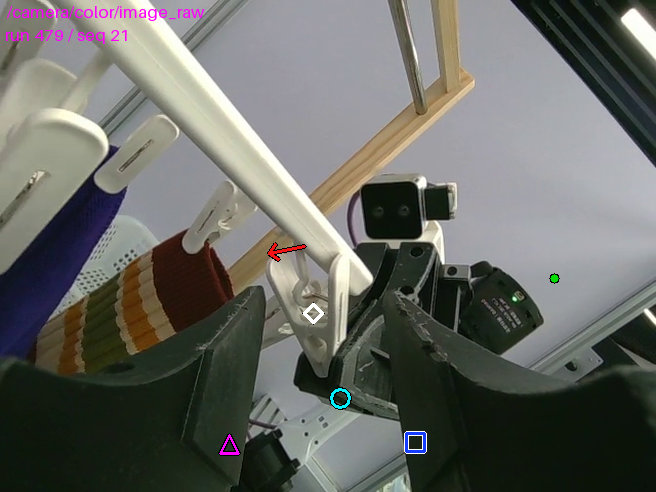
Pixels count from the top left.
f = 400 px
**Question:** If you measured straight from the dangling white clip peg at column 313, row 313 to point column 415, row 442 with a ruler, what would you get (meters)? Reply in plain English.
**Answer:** The vector from the dangling white clip peg at column 313, row 313 to point column 415, row 442 has a length of 0.067 metres.

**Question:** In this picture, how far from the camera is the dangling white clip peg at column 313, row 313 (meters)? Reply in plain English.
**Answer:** From the lens, the dangling white clip peg at column 313, row 313 is about 0.156 metres away.

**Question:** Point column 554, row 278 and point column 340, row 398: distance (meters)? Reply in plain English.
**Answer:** Point column 554, row 278 and point column 340, row 398 are 0.789 metres apart.

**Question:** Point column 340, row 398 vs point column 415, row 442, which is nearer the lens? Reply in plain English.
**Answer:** For point column 340, row 398 versus point column 415, row 442, closer to the camera is point column 415, row 442.

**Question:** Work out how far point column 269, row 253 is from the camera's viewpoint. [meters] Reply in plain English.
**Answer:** The scene depth at point column 269, row 253 is 0.370 metres.

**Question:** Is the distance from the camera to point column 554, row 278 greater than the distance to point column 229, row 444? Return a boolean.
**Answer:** True

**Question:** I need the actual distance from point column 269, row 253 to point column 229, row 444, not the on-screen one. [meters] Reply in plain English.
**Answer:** Point column 229, row 444 lies at a distance from point column 269, row 253 of about 0.275 metres.

